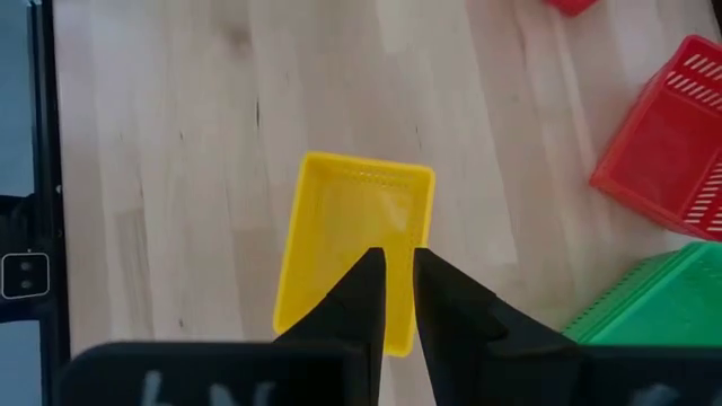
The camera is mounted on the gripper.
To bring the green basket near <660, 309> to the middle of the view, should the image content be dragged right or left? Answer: Left.
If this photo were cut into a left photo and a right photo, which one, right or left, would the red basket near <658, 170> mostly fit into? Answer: Right.
